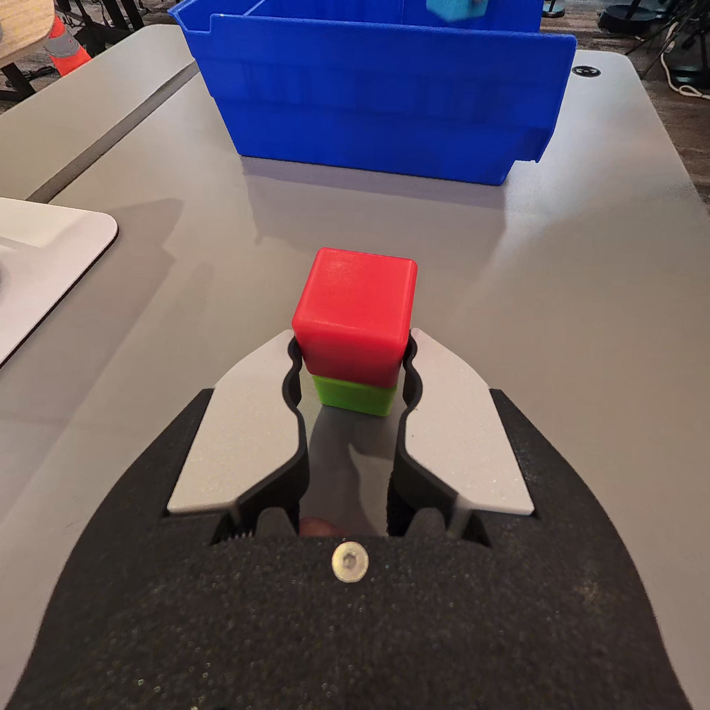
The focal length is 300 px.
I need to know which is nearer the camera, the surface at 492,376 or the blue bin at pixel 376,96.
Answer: The surface at 492,376
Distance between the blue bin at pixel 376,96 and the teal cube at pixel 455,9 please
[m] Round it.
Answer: 0.13 m
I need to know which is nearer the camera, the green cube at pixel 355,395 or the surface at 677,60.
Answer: The green cube at pixel 355,395
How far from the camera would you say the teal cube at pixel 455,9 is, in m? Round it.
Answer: 0.26 m
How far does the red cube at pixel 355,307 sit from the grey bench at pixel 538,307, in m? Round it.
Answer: 0.16 m
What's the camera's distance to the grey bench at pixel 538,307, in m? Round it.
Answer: 0.21 m
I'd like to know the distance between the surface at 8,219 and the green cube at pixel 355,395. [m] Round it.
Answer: 0.35 m
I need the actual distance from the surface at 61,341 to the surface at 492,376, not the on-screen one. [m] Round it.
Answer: 0.29 m
